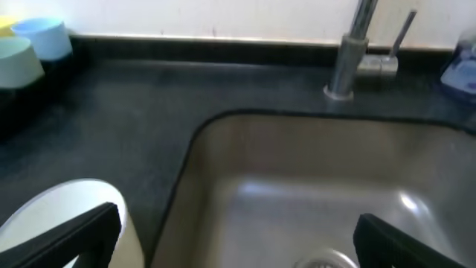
Does moving the faucet near 358,63 a short way to the right in the image take it farther from the soap bottle near 458,74?
(A) yes
(B) no
-> (B) no
If the image were cropped to keep only x >= width / 2, would the faucet near 358,63 be cut out?
(A) no
(B) yes
-> (A) no
To hold on to the soap bottle near 458,74 for as long as possible while panning, which way should the camera go, left or right?
(A) left
(B) right
-> (B) right
